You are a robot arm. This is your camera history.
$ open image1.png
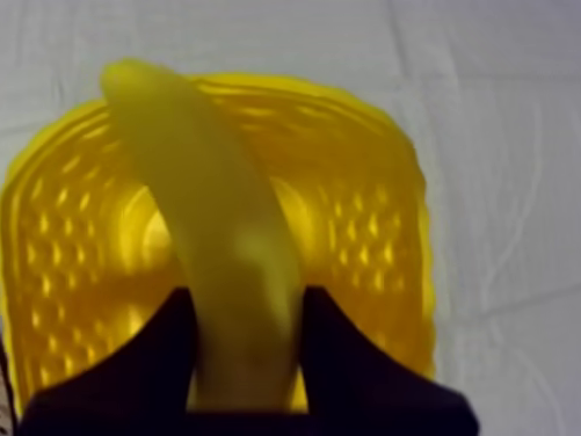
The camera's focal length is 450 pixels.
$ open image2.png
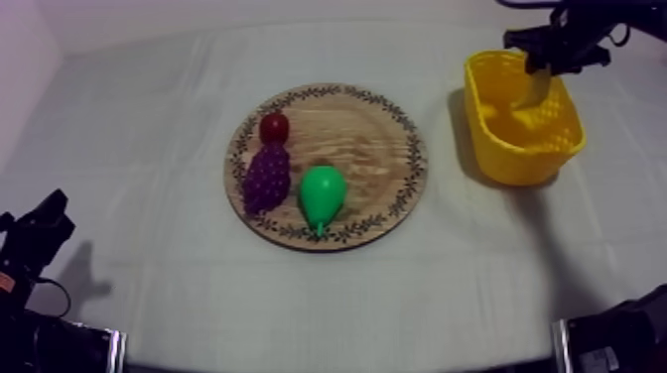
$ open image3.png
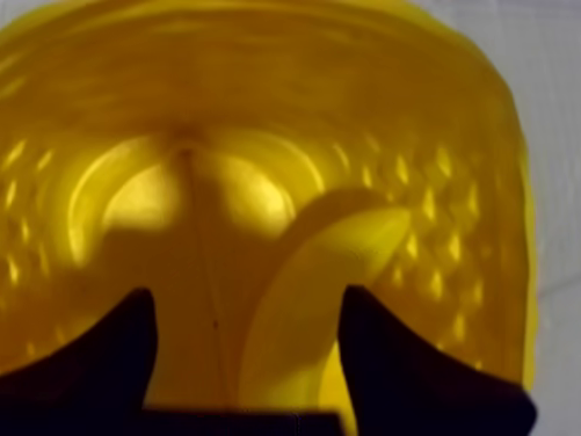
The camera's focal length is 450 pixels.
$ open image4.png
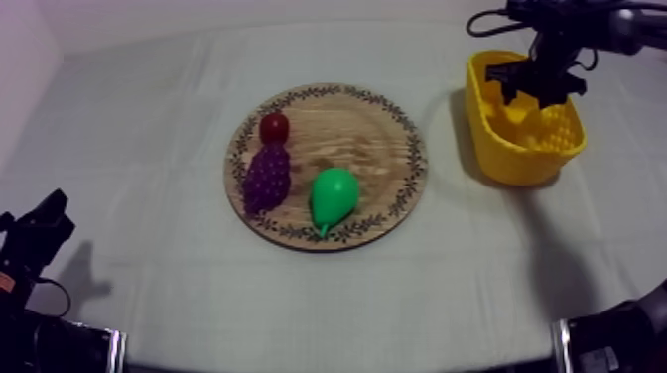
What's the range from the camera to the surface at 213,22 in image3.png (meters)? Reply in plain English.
Somewhere near 0.112 metres.

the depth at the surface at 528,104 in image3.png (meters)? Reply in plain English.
The camera is 0.234 metres from the surface at 528,104 in image3.png.

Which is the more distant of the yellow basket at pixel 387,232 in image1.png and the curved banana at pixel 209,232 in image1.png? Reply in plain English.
The yellow basket, by depth.

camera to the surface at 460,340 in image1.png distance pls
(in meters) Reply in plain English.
Looks like 0.295 metres.

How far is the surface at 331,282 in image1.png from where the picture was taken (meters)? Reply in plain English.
That's 0.274 metres.

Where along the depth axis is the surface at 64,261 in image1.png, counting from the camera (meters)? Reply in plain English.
Looks like 0.204 metres.

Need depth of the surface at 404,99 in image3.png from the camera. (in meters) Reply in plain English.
That's 0.140 metres.

